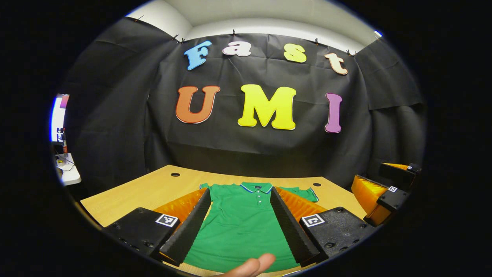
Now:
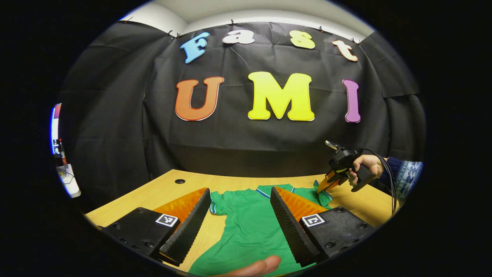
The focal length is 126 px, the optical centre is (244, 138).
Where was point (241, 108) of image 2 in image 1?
[233, 115]
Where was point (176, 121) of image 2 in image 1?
[176, 122]
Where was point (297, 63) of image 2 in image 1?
[286, 76]
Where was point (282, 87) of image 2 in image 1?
[269, 99]
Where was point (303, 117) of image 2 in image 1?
[285, 126]
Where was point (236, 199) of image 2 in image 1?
[222, 190]
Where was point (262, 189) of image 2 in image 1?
[245, 185]
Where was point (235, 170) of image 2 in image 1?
[223, 168]
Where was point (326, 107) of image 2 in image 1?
[307, 118]
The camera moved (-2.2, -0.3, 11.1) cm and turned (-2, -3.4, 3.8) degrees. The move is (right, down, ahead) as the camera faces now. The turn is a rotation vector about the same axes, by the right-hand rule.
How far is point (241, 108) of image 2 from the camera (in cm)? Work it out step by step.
Same point in image 1: (233, 115)
Lens distortion: too large to triangulate
Estimated depth ≈ 61.6 cm
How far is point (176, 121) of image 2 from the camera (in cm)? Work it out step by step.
Same point in image 1: (176, 122)
Lens distortion: too large to triangulate
Estimated depth ≈ 64.2 cm
